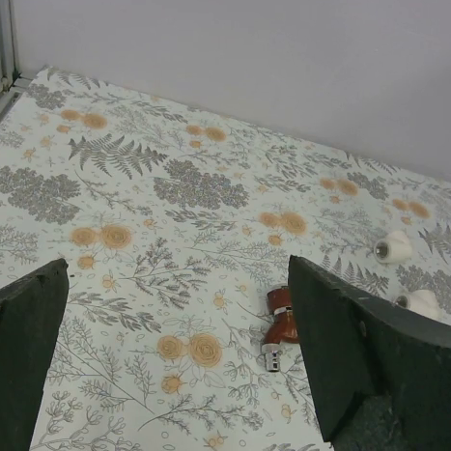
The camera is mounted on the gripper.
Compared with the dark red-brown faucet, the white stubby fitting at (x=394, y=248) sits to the right in the photo.
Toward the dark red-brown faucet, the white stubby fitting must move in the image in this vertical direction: down.
